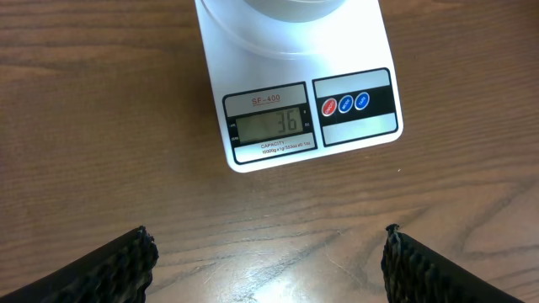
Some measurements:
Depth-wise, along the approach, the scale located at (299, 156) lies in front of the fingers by 12.6 cm.
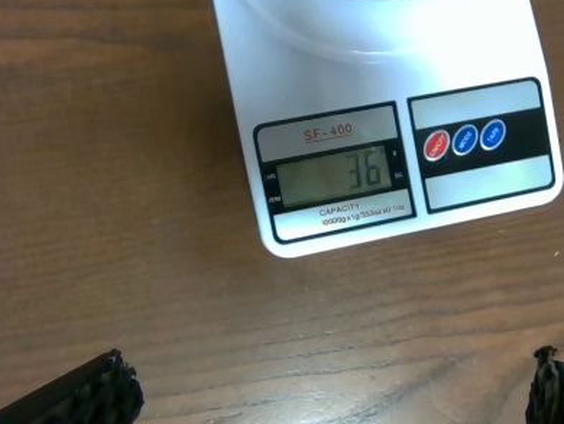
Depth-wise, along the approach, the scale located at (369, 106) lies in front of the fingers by 14.9 cm.
